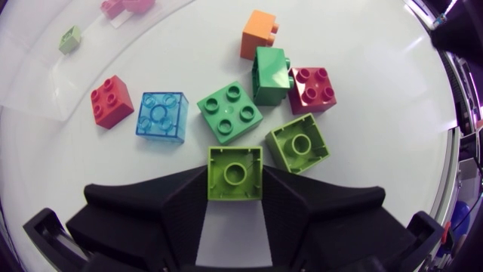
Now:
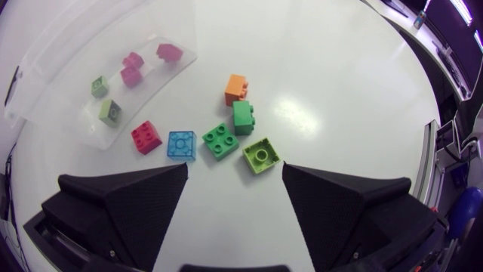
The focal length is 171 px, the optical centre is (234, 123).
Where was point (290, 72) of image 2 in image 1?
[329, 29]
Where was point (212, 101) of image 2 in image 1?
[218, 50]
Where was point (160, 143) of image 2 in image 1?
[131, 111]
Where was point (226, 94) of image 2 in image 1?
[245, 37]
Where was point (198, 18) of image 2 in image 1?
out of view
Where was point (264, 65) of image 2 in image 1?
[295, 14]
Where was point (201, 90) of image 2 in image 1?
[202, 34]
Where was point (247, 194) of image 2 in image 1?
hidden
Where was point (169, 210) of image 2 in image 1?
on the gripper
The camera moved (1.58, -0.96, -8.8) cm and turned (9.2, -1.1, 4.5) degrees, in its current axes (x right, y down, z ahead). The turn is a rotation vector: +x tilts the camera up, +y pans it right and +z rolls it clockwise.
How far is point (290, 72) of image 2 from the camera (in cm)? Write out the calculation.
In image 1: (329, 29)
Lens distortion: too large to triangulate
Depth: about 26.0 cm
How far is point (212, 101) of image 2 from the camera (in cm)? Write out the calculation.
In image 1: (218, 50)
Lens distortion: too large to triangulate
Depth: about 23.8 cm
